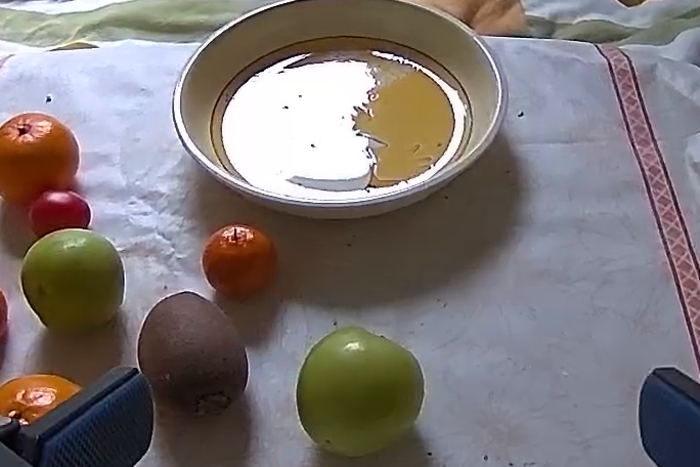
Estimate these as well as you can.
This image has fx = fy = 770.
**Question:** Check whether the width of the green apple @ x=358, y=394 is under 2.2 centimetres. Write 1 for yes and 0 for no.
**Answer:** 0

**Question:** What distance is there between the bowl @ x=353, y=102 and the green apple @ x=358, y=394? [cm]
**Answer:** 22.2

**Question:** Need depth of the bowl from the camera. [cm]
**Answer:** 47.2

